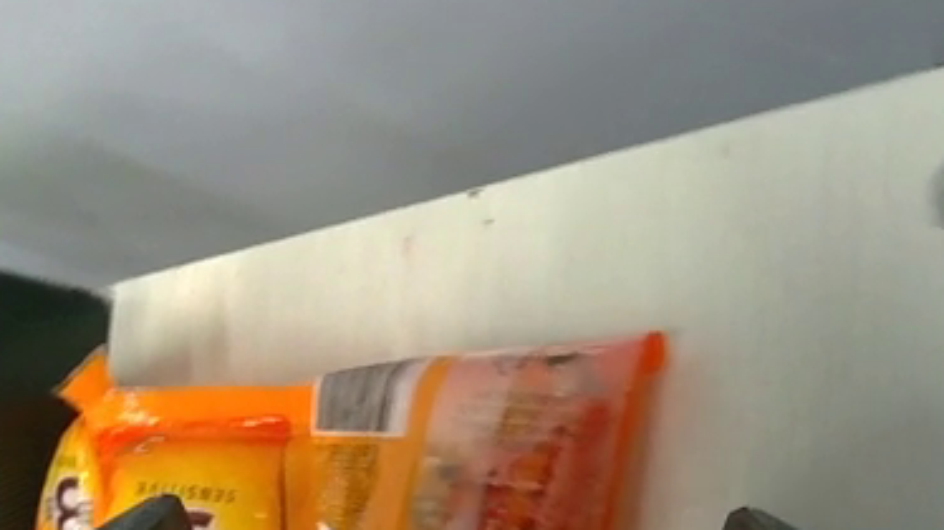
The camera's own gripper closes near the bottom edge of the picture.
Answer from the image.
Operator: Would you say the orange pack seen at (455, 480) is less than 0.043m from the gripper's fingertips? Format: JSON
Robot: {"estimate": true}
